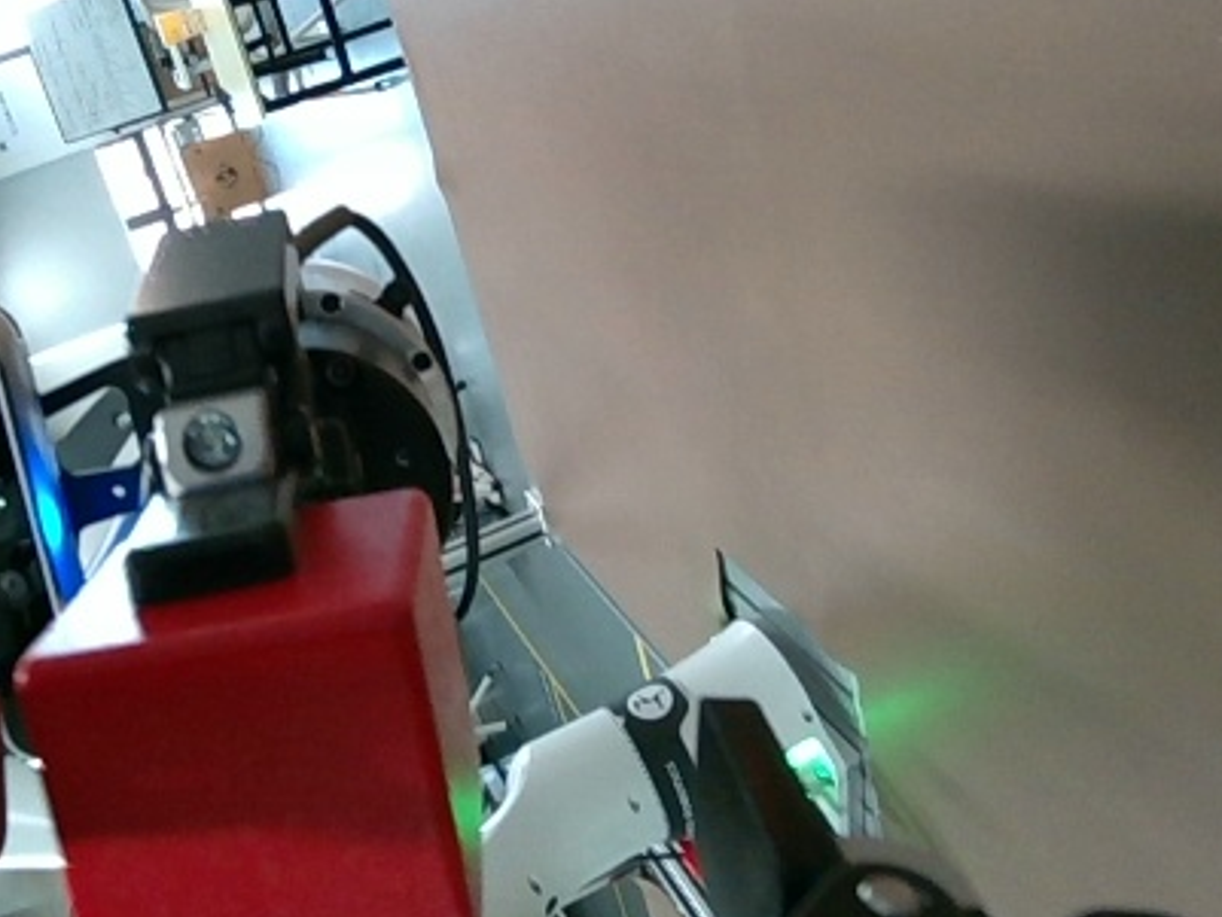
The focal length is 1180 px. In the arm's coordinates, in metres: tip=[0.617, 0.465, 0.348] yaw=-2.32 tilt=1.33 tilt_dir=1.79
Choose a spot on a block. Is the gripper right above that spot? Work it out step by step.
Block: at (251, 763)
Where the gripper would land: (362, 723)
Error right in the image ≈ -0.001 m
Error up in the image ≈ 0.000 m
Image right, in the arm's axes = (cos(yaw), sin(yaw)) = (cos(-2.32), sin(-2.32)) = (-0.681, -0.732)
Image up, in the arm's axes = (-sin(yaw), cos(yaw)) = (0.732, -0.681)
Move = error right × image right + error up × image up = -0.001 × (-0.681, -0.732) + 0.000 × (0.732, -0.681) = (0.001, 0.001) m
New position = tip + move = (0.617, 0.465) + (0.001, 0.001) = (0.618, 0.466) m
Distance to move = √(0.001² + 0.001²) = 0.001 m
Lined up (within 0.02 m)? 0.001 < 0.02, so yes
